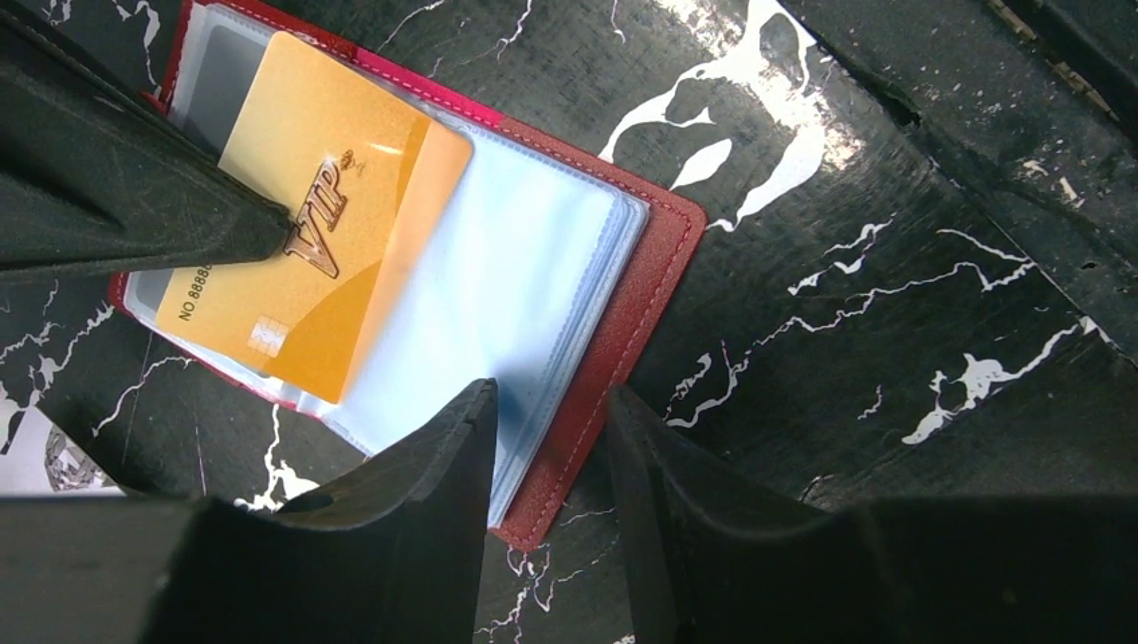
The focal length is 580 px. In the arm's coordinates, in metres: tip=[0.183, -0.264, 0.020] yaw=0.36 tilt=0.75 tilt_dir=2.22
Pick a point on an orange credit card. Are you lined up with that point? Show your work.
Orange credit card: at (337, 150)
Where the gripper would land if lowered vertically: (553, 392)
Offset right in the picture ≈ -0.055 m
Offset up in the picture ≈ 0.062 m
Picture right, in the arm's axes = (cos(yaw), sin(yaw)) = (cos(0.36), sin(0.36)) = (0.936, 0.352)
Picture up, in the arm's axes = (-sin(yaw), cos(yaw)) = (-0.352, 0.936)
Move = offset right × picture right + offset up × picture up = -0.055 × (0.936, 0.352) + 0.062 × (-0.352, 0.936) = (-0.073, 0.039) m
Goal = tip + move = (0.183, -0.264) + (-0.073, 0.039) = (0.110, -0.225) m
Length of the move = √((-0.073)² + 0.039²) = 0.083 m
Lined up (within 0.02 m)? 0.083 ≥ 0.02, so no
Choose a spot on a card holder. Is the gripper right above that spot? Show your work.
Card holder: at (562, 352)
Where the gripper would land if lowered vertically: (553, 392)
Offset right in the picture ≈ 0.002 m
Offset up in the picture ≈ 0.011 m
Picture right, in the arm's axes = (cos(yaw), sin(yaw)) = (cos(0.36), sin(0.36)) = (0.936, 0.352)
Picture up, in the arm's axes = (-sin(yaw), cos(yaw)) = (-0.352, 0.936)
Move = offset right × picture right + offset up × picture up = 0.002 × (0.936, 0.352) + 0.011 × (-0.352, 0.936) = (-0.002, 0.011) m
Goal = tip + move = (0.183, -0.264) + (-0.002, 0.011) = (0.181, -0.253) m
Length of the move = √((-0.002)² + 0.011²) = 0.011 m
Lined up (within 0.02 m)? 0.011 < 0.02, so yes
